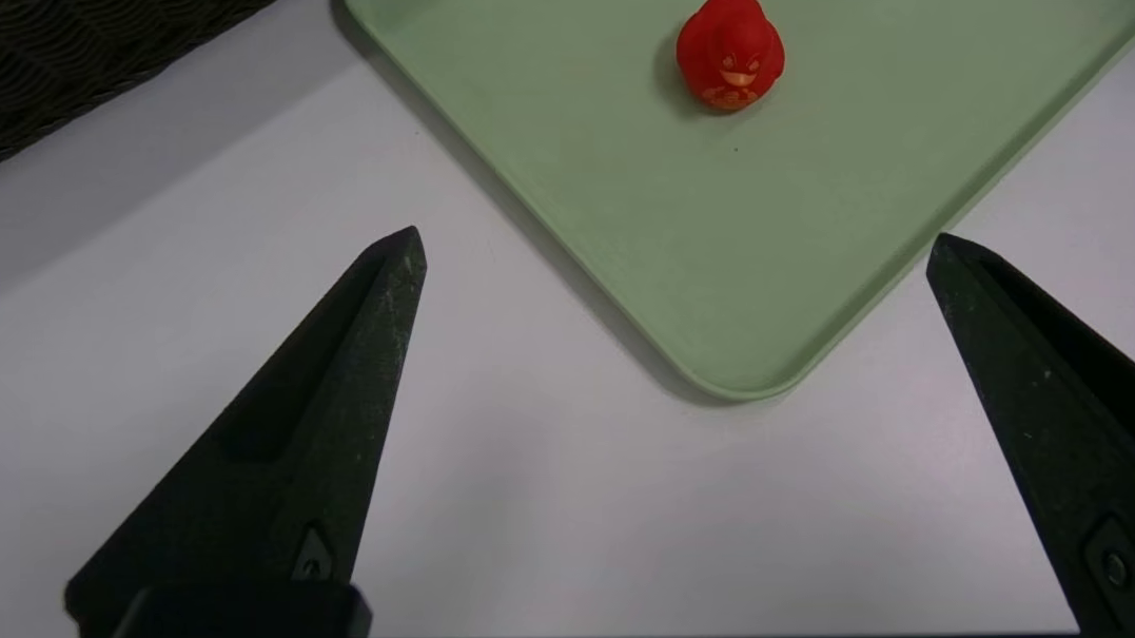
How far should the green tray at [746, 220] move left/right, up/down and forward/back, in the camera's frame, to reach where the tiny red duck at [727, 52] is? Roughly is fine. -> Left: 10 millimetres; up: 66 millimetres; back: 15 millimetres.
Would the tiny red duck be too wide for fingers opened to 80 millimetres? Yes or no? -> No.
